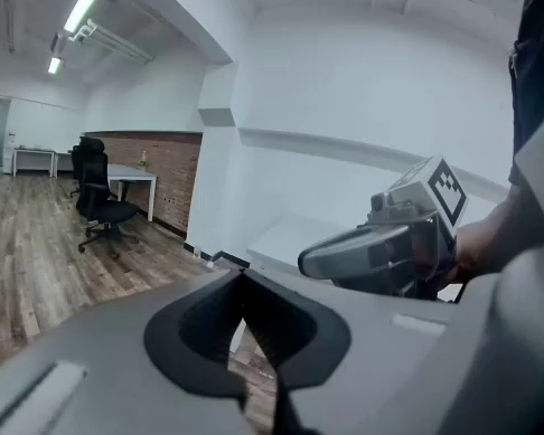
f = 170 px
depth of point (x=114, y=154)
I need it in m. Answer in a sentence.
The depth at point (x=114, y=154) is 2.29 m.

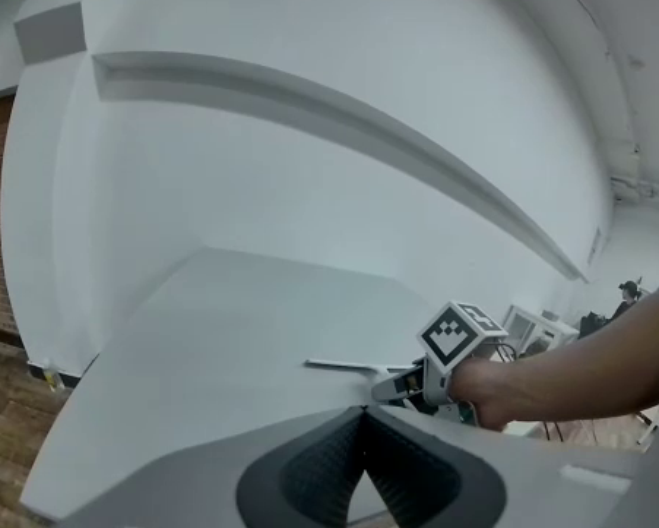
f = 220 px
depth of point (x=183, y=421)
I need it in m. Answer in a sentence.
The depth at point (x=183, y=421) is 0.20 m.

